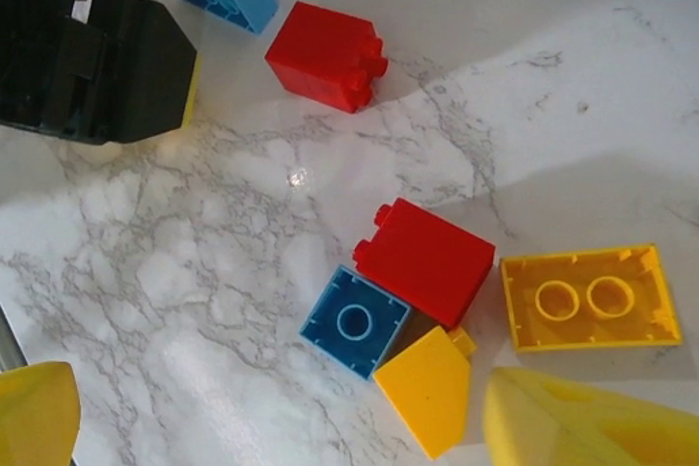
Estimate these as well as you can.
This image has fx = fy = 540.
**From the camera's view, to sweep the yellow sloped lego near <428, 390> away from the gripper, do you sweep to the right?**
Yes

**If the arm adds an item to the right end of the row formed by the yellow upturned lego near <589, 294> and the red lego near <325, 58>, which one does it go next to, the red lego near <325, 58> or the yellow upturned lego near <589, 294>?**
The yellow upturned lego

**Imagine showing someone this image flipped left-to-right; which object would they see farther right, the yellow upturned lego near <589, 294> or the red lego near <325, 58>?**
The red lego

**If you slide a card upward over the picture from the bottom, which of the yellow upturned lego near <589, 294> or the red lego near <325, 58> disappears later?**
The red lego

